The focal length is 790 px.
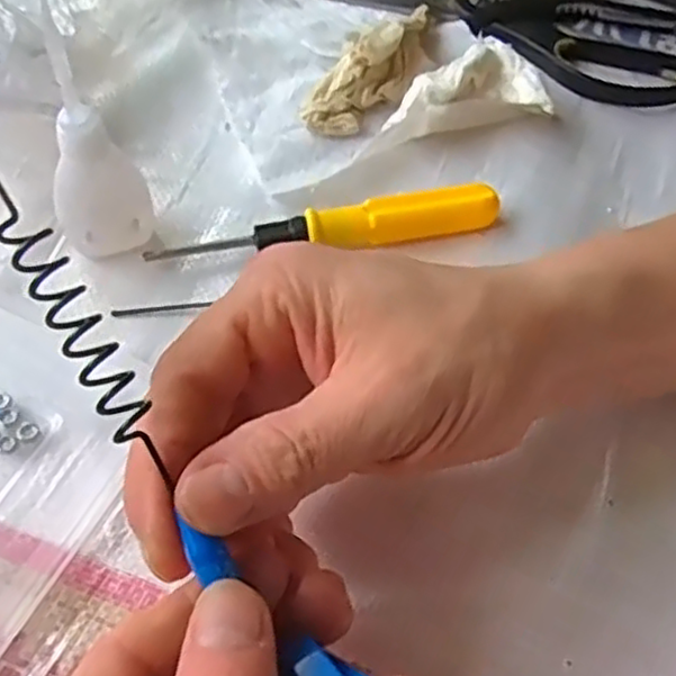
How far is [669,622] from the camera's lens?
0.800 feet

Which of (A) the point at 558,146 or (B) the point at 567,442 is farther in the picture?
(A) the point at 558,146

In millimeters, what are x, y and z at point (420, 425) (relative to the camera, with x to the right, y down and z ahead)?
(21, 22, 195)

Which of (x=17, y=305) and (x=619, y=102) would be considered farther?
(x=619, y=102)

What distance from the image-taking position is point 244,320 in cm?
20.8

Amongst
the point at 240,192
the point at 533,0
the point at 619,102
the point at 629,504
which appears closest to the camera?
the point at 629,504

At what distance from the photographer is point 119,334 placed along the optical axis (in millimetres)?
302

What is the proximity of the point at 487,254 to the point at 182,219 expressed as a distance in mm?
131

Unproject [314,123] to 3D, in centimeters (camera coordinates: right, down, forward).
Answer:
(-1.1, -9.8, 36.0)

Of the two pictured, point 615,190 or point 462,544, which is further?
point 615,190

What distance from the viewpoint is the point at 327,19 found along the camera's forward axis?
404mm

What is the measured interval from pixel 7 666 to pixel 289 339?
131 millimetres

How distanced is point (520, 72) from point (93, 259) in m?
0.205

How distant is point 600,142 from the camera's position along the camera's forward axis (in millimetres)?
372

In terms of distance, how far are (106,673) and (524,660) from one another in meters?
0.125

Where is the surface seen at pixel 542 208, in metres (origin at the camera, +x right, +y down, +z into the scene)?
(0.089, -0.056, 0.342)

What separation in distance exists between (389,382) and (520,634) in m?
0.103

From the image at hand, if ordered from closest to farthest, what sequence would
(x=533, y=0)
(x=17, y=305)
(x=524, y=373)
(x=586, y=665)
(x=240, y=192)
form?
(x=524, y=373) → (x=586, y=665) → (x=17, y=305) → (x=240, y=192) → (x=533, y=0)

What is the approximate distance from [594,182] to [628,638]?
20.2cm

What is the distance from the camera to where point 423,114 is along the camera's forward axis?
1.157 ft

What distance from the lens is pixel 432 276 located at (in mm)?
214

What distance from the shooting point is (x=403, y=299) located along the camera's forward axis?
0.206 meters

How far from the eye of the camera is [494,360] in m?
0.204
